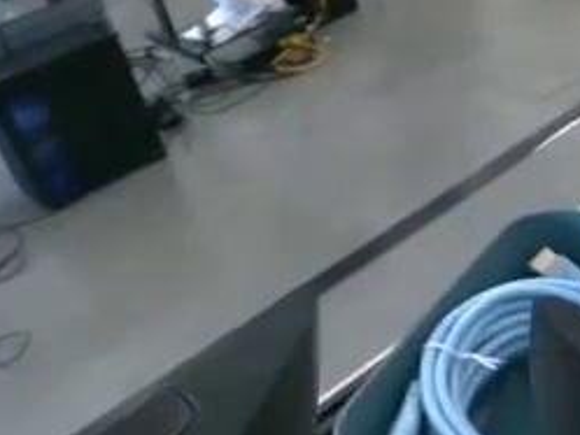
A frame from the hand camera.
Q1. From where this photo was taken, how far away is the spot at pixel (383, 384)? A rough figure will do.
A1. ~36 cm.

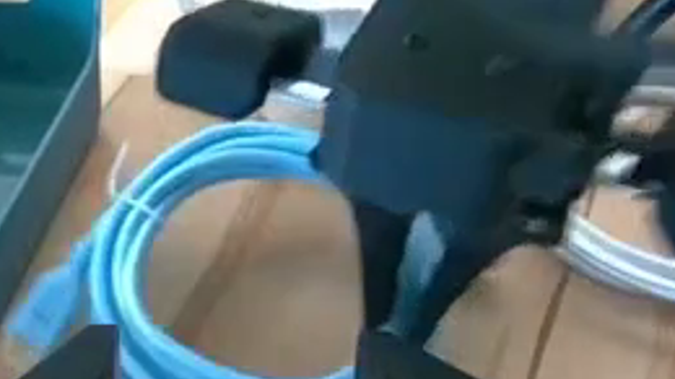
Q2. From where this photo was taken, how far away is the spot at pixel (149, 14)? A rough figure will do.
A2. ~49 cm.

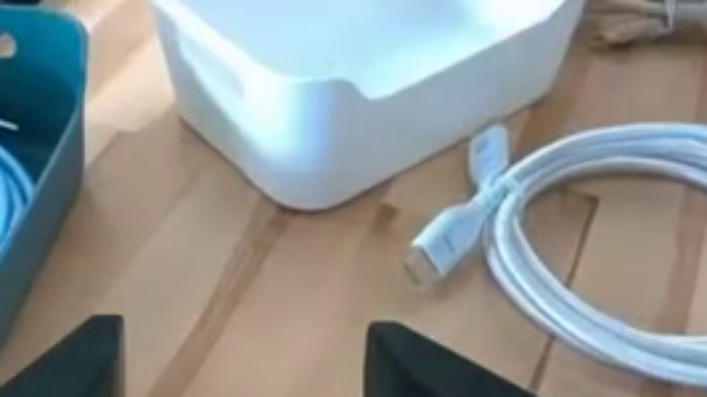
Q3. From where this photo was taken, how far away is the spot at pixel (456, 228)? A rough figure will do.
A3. ~39 cm.

